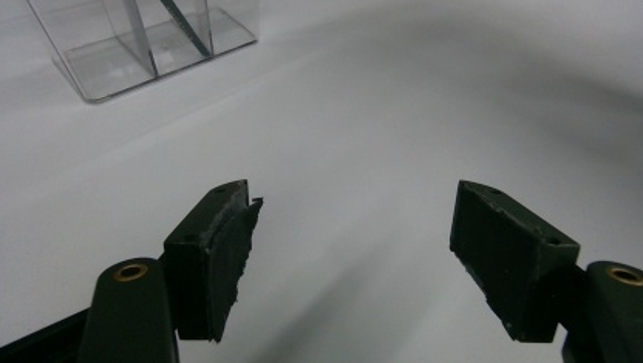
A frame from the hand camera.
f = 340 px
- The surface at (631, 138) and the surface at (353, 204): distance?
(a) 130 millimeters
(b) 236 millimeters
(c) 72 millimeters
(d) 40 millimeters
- b
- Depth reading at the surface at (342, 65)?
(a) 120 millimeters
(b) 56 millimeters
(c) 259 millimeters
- c
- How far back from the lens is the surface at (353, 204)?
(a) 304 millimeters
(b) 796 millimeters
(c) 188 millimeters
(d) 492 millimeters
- c
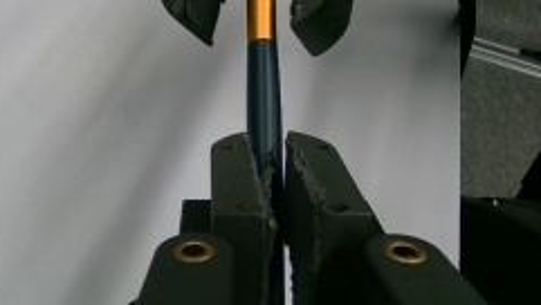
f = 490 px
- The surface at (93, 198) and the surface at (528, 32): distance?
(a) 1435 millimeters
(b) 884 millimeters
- a
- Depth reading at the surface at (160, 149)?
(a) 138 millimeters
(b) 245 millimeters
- b
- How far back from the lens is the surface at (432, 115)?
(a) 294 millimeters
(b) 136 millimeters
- a
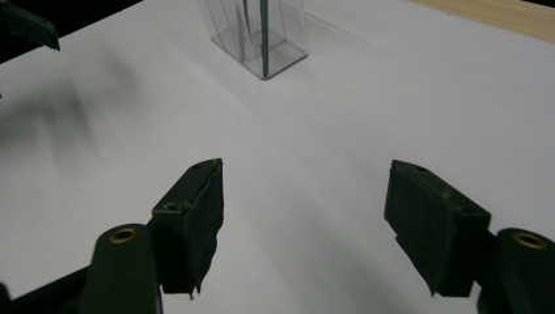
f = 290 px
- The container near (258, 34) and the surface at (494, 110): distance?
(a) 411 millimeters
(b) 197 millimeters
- b
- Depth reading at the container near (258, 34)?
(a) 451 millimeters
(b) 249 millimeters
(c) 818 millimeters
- b
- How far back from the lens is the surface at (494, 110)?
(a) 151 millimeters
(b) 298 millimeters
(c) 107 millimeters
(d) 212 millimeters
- d
